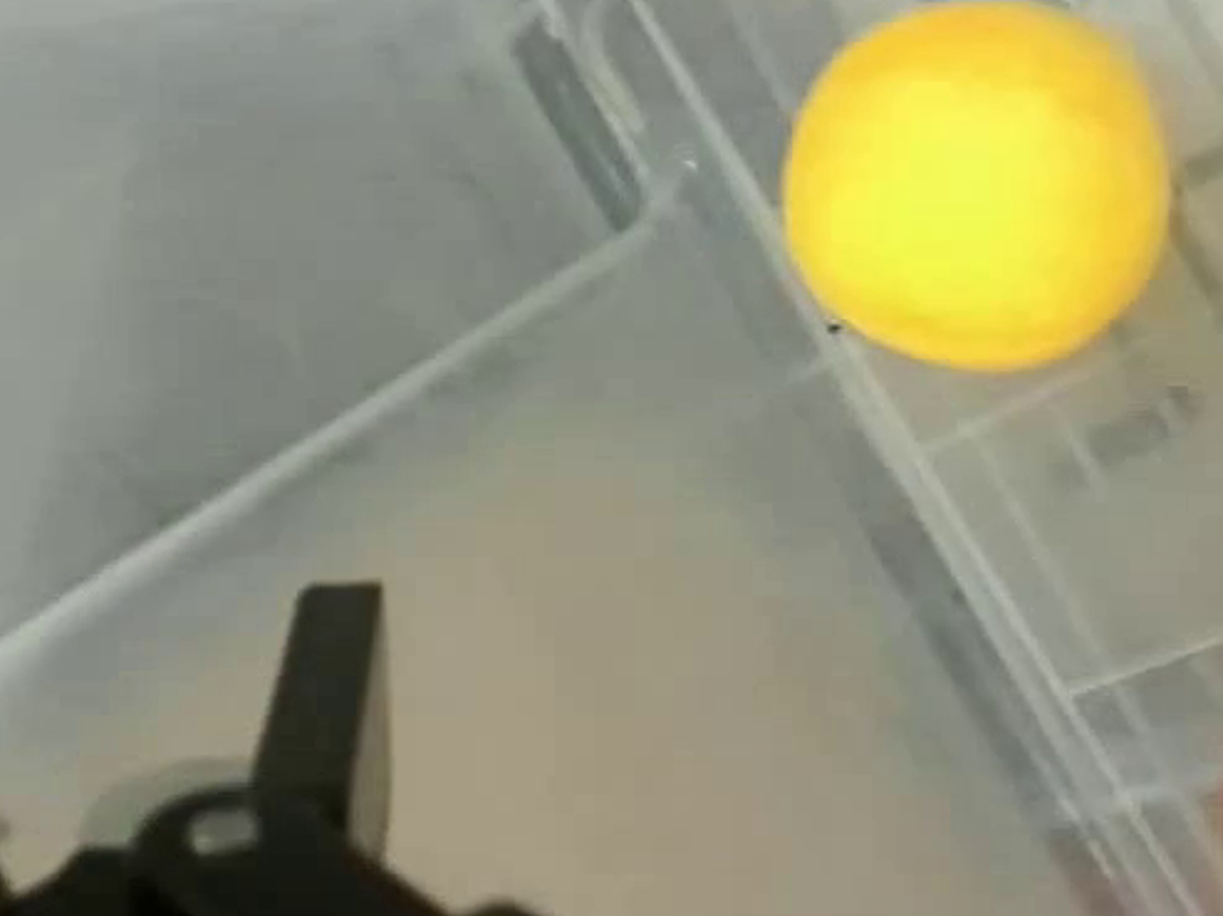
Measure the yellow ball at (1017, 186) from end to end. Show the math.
Physical span ≈ 6.6 cm
Edges: (783, 186), (1169, 186)
Span in the image = 1169 − 783 = 386 px
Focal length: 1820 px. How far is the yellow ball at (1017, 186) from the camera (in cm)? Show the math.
Depth = focal length × physical span / span in the image = 1820 × 6.6 / 386 = 31.1 cm
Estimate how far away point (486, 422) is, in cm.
35.6
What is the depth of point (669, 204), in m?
0.410
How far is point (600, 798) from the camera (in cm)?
34.2
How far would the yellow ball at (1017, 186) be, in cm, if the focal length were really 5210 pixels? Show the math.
Depth = focal length × physical span / span in the image = 5210 × 6.6 / 386 = 89.1 cm
